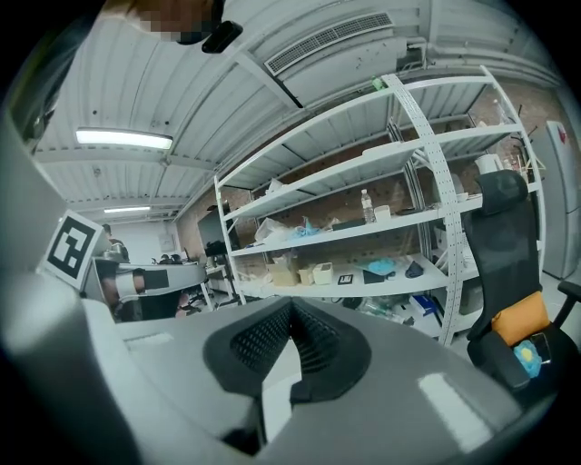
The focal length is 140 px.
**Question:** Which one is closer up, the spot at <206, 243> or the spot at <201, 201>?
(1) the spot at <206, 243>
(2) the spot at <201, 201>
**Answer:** 1

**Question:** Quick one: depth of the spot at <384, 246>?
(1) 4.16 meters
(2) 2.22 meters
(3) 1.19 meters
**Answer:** 3

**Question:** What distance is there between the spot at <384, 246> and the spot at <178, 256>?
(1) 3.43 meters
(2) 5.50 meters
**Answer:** 1

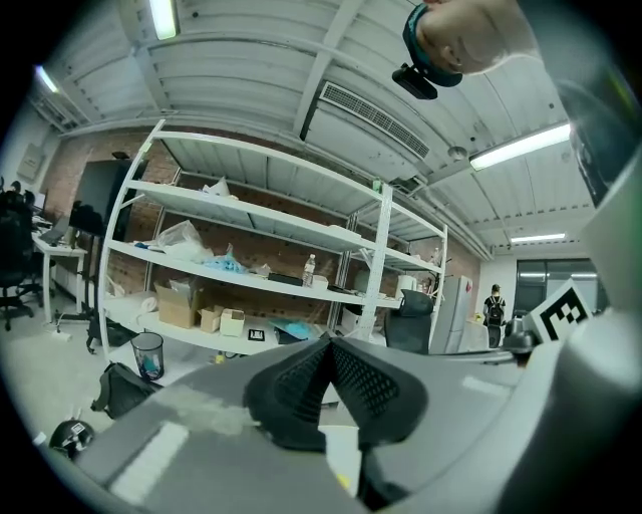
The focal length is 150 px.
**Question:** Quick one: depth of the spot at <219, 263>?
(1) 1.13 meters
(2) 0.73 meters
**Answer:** 2

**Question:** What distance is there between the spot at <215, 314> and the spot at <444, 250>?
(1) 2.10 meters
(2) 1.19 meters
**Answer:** 1

